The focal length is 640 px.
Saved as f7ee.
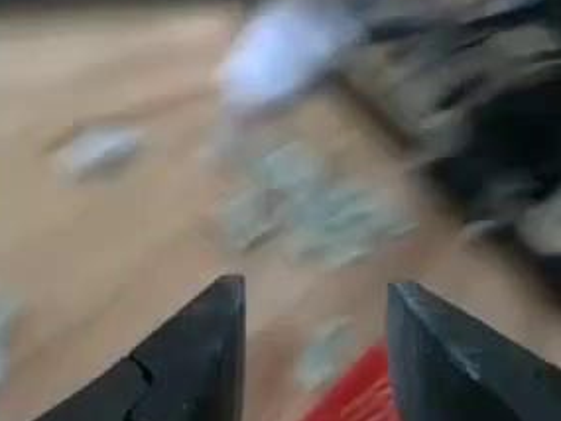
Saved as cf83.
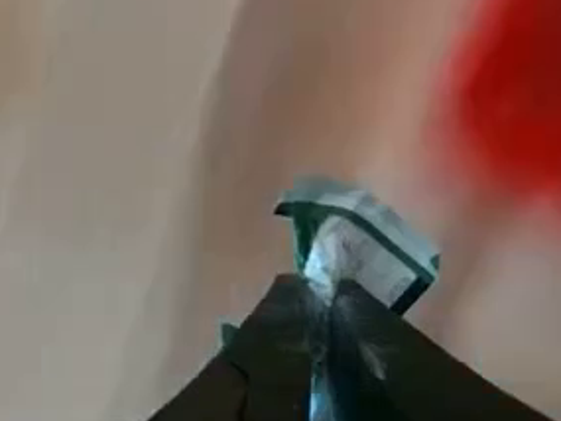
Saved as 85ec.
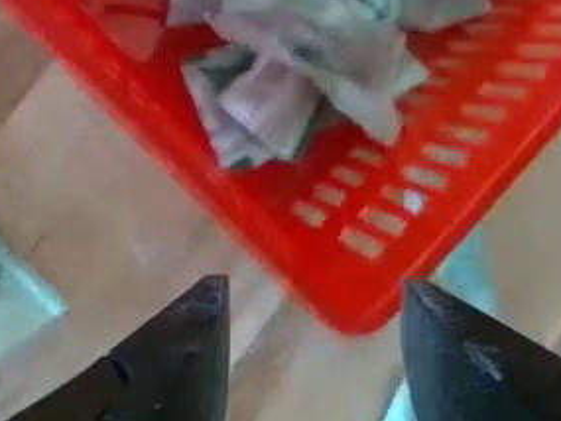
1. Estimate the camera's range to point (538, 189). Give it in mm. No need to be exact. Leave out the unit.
209
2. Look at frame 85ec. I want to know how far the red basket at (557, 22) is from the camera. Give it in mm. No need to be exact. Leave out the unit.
154
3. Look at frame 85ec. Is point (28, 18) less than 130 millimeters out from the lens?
yep
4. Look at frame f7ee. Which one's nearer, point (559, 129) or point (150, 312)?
point (150, 312)
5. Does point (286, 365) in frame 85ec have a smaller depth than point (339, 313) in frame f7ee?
yep
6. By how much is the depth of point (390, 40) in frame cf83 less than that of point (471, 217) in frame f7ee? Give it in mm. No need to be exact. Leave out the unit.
591
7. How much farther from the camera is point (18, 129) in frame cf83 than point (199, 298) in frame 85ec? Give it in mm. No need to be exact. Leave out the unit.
71
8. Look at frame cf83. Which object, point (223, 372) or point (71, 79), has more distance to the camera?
point (71, 79)
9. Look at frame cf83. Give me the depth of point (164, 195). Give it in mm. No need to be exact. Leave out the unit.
172
